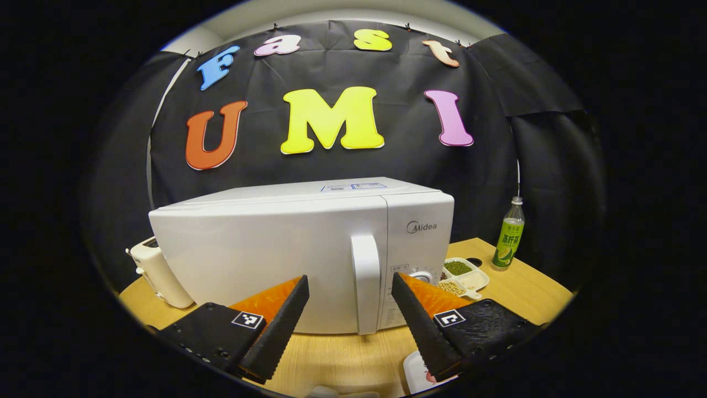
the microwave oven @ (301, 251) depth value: 15 cm
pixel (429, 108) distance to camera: 56 cm
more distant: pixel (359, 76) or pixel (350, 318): pixel (359, 76)
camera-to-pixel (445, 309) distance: 8 cm
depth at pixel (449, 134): 57 cm
